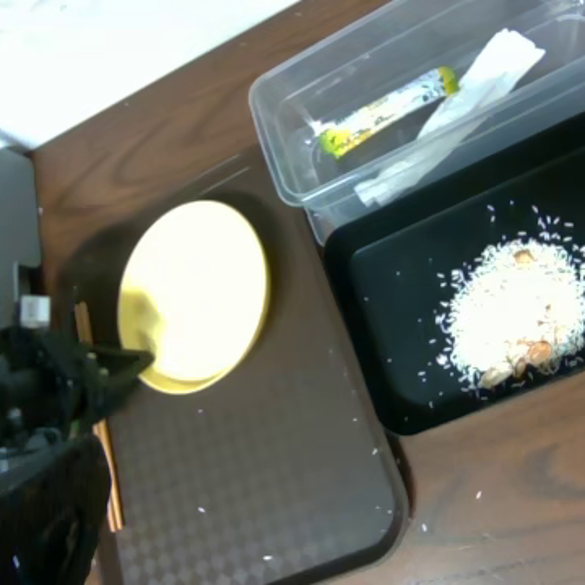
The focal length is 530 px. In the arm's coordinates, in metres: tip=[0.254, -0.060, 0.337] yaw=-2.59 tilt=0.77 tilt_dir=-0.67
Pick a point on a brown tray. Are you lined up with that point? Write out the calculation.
Brown tray: at (262, 489)
Where the gripper would land if lowered straight down: (505, 454)
Offset right in the image: about -0.208 m
Offset up in the image: about -0.031 m
Image right, in the arm's axes = (cos(yaw), sin(yaw)) = (cos(-2.59), sin(-2.59)) = (-0.852, -0.524)
Image up, in the arm's axes = (-sin(yaw), cos(yaw)) = (0.524, -0.852)
Move = offset right * image right + offset up * image up = -0.208 * (-0.852, -0.524) + (-0.031) * (0.524, -0.852) = (0.161, 0.135) m
Goal = tip + move = (0.254, -0.060) + (0.161, 0.135) = (0.415, 0.075) m
Length of the move = sqrt(0.161^2 + 0.135^2) = 0.210 m
Lined up (within 0.02 m)? 0.210 >= 0.02, so no
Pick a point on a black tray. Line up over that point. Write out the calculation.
Black tray: at (580, 171)
Where the gripper would land if lowered straight down: (505, 454)
Offset right in the image: about 0.080 m
Offset up in the image: about 0.229 m
Image right, in the arm's axes = (cos(yaw), sin(yaw)) = (cos(-2.59), sin(-2.59)) = (-0.852, -0.524)
Image up, in the arm's axes = (-sin(yaw), cos(yaw)) = (0.524, -0.852)
Move = offset right * image right + offset up * image up = 0.080 * (-0.852, -0.524) + 0.229 * (0.524, -0.852) = (0.052, -0.237) m
Goal = tip + move = (0.254, -0.060) + (0.052, -0.237) = (0.306, -0.297) m
Length of the move = sqrt(0.052^2 + (-0.237)^2) = 0.243 m
Lined up before moving (within 0.02 m)? 0.243 >= 0.02, so no
